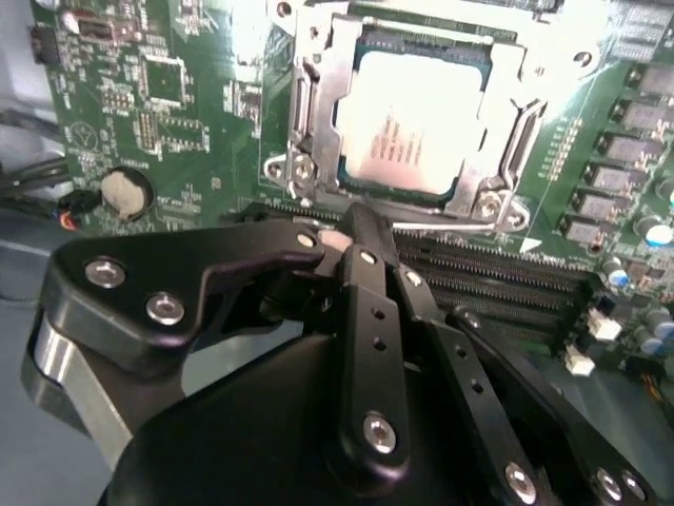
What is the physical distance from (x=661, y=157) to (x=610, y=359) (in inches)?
3.69

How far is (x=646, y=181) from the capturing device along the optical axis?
0.141 m

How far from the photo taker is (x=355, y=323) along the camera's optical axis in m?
0.085

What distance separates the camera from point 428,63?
130 mm

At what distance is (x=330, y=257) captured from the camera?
0.117m

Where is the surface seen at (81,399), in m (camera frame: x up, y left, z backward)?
(-0.024, 0.041, -0.066)

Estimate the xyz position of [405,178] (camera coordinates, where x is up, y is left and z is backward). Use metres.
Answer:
(0.026, -0.025, -0.150)

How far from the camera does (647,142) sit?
132mm

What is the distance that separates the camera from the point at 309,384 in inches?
2.96

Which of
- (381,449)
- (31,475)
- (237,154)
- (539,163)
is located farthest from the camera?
(237,154)

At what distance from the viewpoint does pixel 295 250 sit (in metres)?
0.104

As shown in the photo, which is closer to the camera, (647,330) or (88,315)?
(88,315)

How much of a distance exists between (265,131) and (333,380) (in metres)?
0.112

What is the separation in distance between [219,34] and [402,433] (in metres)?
0.140

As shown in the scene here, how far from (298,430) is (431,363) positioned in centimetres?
3.9

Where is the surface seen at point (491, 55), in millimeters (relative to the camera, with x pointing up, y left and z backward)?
(60, -48, -126)

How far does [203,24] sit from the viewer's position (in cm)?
14.3

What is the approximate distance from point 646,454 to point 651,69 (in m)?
0.135

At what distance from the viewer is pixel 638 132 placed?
0.433 ft

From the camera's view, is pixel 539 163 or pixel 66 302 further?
pixel 539 163

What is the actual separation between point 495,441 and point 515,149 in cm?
10.2

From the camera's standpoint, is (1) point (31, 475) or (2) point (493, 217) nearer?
(1) point (31, 475)

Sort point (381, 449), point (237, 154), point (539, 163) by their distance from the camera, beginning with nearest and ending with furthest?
1. point (381, 449)
2. point (539, 163)
3. point (237, 154)
